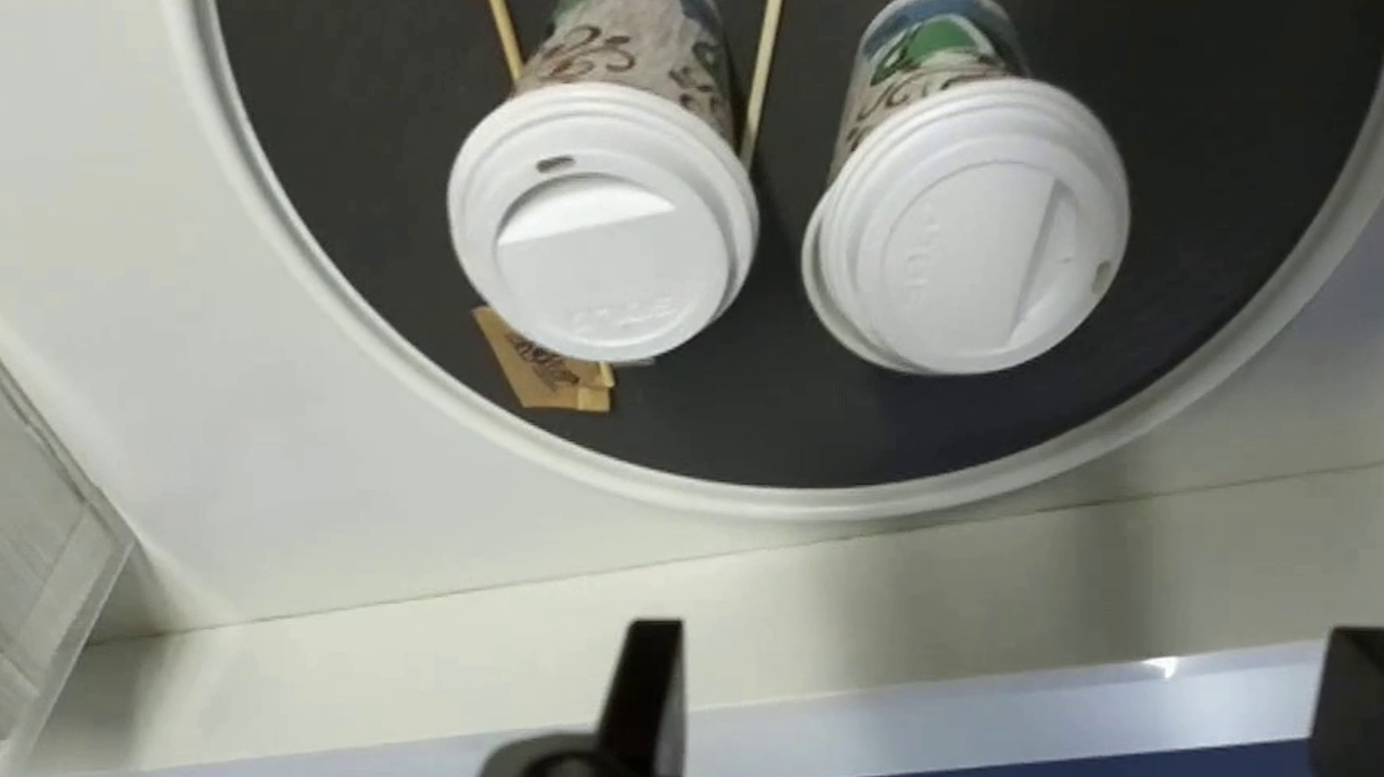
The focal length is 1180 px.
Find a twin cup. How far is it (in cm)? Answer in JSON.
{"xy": [970, 220], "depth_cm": 33.0}
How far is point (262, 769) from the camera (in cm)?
72.5
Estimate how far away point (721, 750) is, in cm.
68.0
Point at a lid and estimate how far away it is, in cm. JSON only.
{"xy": [599, 196], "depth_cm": 33.0}
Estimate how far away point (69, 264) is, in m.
0.544
